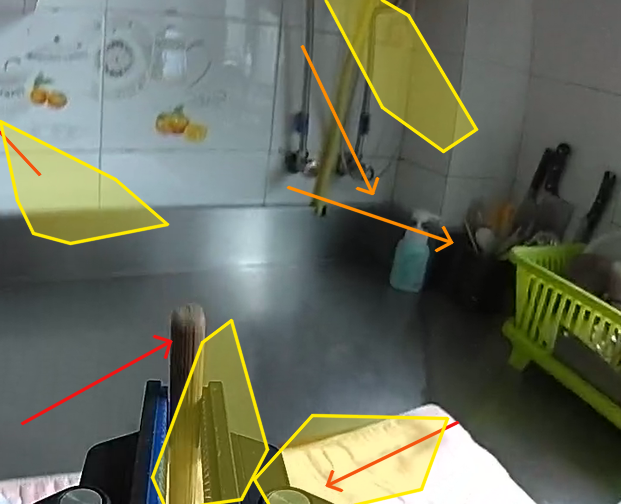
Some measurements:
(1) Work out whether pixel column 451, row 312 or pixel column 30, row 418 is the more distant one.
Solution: Pixel column 451, row 312.
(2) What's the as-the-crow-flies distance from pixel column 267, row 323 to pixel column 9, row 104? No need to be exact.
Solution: Approximately 568 millimetres.
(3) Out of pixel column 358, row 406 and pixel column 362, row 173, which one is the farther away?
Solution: Pixel column 362, row 173.
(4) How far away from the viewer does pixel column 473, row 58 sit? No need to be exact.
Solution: Approximately 1011 millimetres.
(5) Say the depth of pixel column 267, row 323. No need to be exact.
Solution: Approximately 859 millimetres.
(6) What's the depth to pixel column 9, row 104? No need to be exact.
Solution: Approximately 763 millimetres.
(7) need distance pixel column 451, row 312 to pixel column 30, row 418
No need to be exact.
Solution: Approximately 775 millimetres.
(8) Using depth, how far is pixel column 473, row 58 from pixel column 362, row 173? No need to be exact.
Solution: Approximately 344 millimetres.
